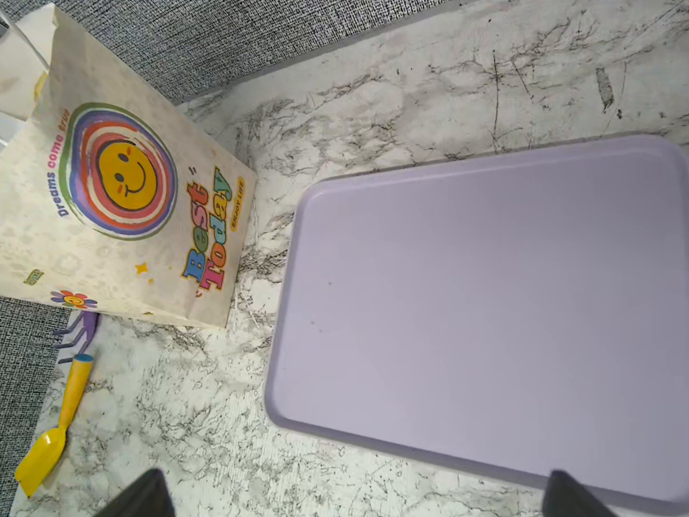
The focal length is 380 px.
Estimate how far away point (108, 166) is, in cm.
33.4
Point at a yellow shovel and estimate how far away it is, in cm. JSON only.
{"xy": [43, 454], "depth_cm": 57.3}
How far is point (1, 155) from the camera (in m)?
0.270
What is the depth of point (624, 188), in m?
0.318
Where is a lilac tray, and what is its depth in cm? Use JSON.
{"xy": [490, 341], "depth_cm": 33.6}
